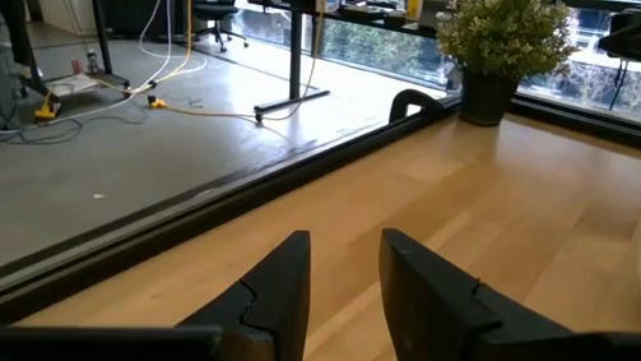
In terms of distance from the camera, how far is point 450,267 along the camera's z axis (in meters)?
0.082

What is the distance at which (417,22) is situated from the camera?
6.766ft

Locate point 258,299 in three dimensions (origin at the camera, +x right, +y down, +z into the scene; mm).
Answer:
(-10, 19, 67)

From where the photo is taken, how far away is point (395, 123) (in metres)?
0.614

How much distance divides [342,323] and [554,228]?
10.42 inches

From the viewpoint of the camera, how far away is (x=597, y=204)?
1.559 feet

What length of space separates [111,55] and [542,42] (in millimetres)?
4271

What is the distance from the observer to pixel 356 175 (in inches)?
19.26

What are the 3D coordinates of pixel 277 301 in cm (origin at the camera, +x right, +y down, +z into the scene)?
(-0.7, 2.0, 6.6)

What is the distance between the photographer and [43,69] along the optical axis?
10.457 ft

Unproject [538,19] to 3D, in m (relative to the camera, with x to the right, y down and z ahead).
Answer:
(0.290, -0.214, 0.552)

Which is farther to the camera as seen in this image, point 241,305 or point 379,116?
point 379,116

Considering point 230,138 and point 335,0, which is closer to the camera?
point 335,0

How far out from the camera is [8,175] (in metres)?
1.944

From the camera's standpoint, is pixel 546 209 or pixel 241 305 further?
pixel 546 209

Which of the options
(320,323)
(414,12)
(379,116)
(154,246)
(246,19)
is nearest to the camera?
(320,323)

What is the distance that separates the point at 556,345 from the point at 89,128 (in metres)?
2.863

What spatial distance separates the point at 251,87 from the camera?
3.431m

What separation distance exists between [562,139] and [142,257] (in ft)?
2.014

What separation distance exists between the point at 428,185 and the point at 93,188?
1.884 metres

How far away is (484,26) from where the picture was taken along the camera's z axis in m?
0.573

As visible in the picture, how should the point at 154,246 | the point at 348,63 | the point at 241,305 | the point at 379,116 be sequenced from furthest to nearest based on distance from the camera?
the point at 348,63
the point at 379,116
the point at 154,246
the point at 241,305

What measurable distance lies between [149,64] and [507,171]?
3893 millimetres
